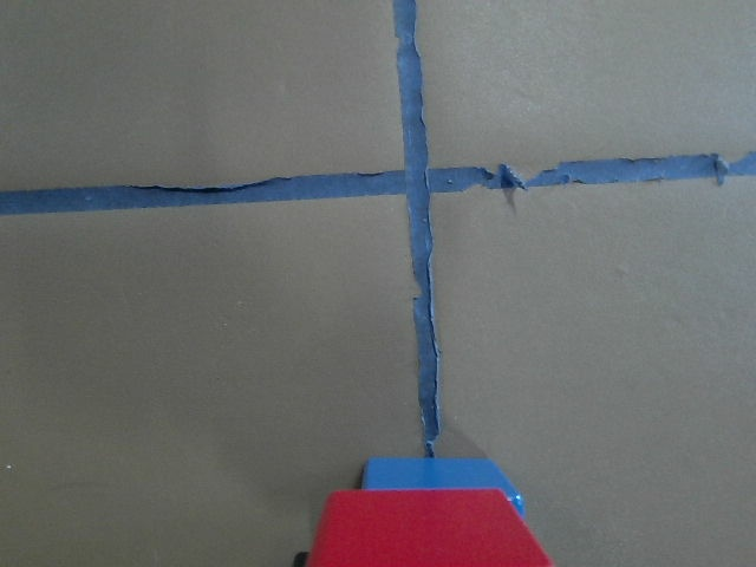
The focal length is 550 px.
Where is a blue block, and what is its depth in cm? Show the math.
Location: (386, 473)
Edge pixels: (367, 463), (516, 490)
Size in pixels = √((516 − 367)² + (490 − 463)²) = 151 px
Real size ≈ 5.6 cm
Depth = focal length × real size / size in pixels = 550 × 5.6 / 151 = 20.4 cm
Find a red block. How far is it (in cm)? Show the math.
Location: (371, 528)
Edge pixels: (319, 528), (527, 528)
Size in pixels = 527 − 319 = 208 px
Real size ≈ 5.1 cm
Depth = focal length × real size / size in pixels = 550 × 5.1 / 208 = 13.5 cm
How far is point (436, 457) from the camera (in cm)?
22.0
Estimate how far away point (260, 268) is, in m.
0.226
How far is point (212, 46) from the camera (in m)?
0.234
